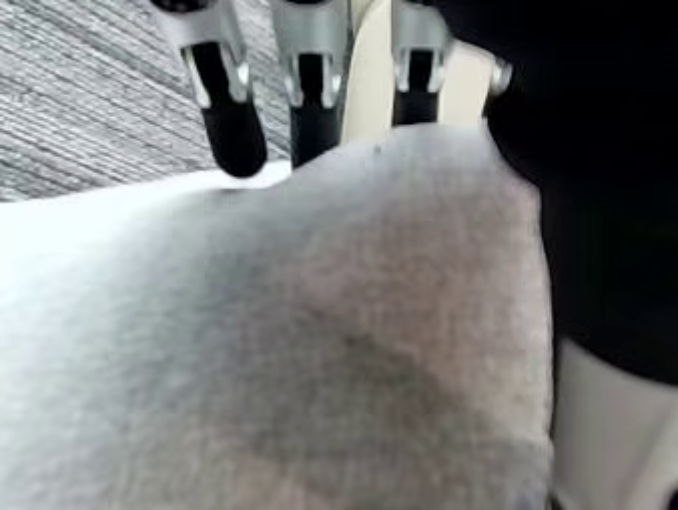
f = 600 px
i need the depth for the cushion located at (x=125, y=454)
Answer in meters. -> approx. 0.104 m
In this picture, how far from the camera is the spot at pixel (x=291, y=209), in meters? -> approx. 0.132 m
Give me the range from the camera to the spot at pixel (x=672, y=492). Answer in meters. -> approx. 0.071 m
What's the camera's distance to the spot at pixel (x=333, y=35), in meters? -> approx. 0.141 m
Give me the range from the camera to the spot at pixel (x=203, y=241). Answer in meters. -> approx. 0.133 m
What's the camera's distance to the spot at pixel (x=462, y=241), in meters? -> approx. 0.113 m
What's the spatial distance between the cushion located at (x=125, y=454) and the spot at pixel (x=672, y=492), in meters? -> approx. 0.083 m
